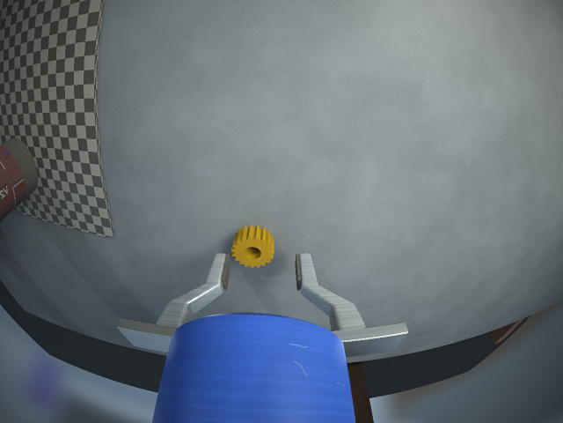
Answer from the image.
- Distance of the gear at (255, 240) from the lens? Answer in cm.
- Looks like 14 cm.
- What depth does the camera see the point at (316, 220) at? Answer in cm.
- 15 cm from the camera.
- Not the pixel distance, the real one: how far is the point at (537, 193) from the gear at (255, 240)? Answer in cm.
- Around 25 cm, point to point.
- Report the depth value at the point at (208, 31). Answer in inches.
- Roughly 4 in.
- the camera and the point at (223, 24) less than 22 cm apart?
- Yes.
